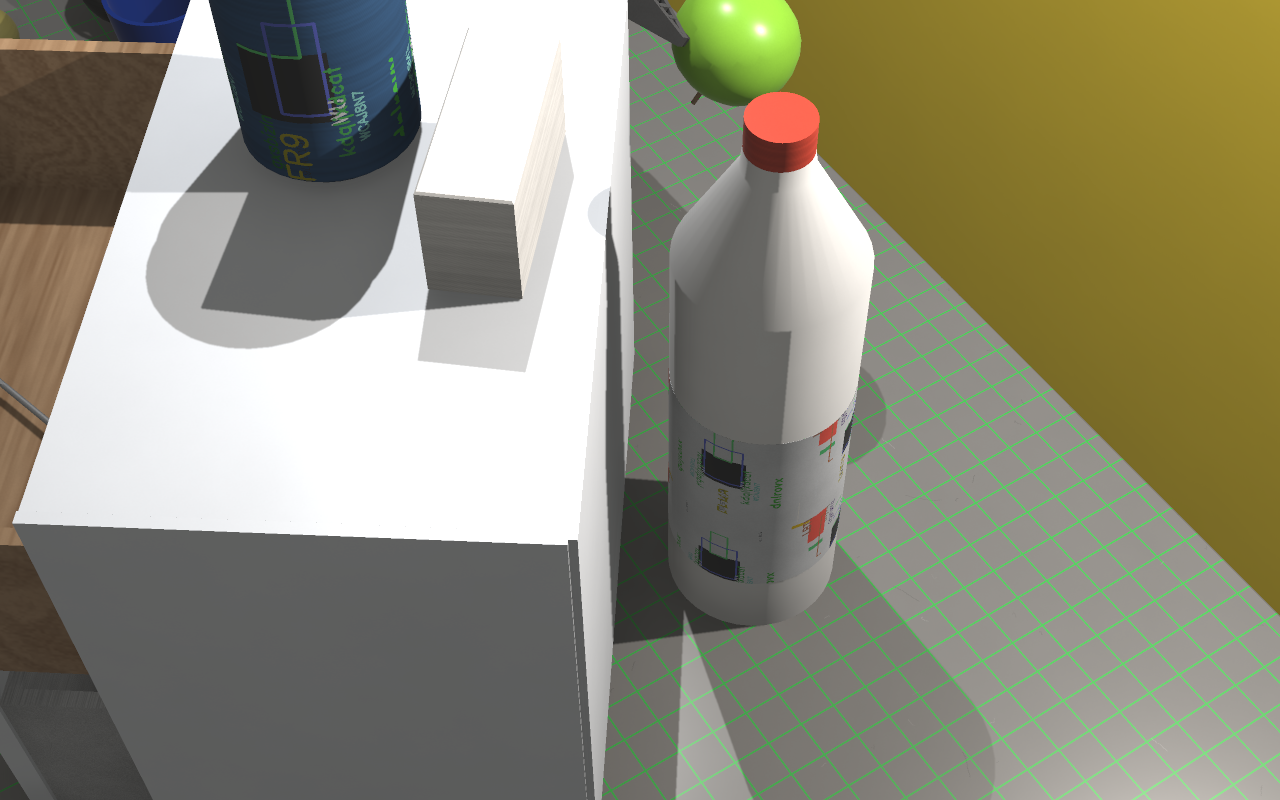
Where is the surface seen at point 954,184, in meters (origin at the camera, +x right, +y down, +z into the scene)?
(0.224, -0.153, 1.240)

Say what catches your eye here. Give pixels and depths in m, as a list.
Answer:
- bottle [763,372]: 0.744 m

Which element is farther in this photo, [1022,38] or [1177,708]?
[1022,38]

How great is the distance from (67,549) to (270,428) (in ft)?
0.282

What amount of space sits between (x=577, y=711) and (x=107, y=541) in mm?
203

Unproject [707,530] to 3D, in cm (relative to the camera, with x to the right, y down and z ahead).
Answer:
(3.3, 6.4, 85.1)

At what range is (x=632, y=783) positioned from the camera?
33.44 inches

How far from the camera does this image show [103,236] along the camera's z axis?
89.6cm

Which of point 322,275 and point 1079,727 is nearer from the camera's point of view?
point 322,275

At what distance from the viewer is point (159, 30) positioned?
105.9cm

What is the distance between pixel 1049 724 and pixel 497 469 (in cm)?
36.4

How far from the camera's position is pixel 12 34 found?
1.165 meters

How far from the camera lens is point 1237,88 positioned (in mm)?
951

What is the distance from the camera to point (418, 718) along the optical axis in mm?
732

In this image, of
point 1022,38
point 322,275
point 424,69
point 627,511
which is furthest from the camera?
point 1022,38

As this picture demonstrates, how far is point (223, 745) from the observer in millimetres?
761

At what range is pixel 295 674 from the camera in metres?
0.709

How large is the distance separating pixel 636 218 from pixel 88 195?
336 mm
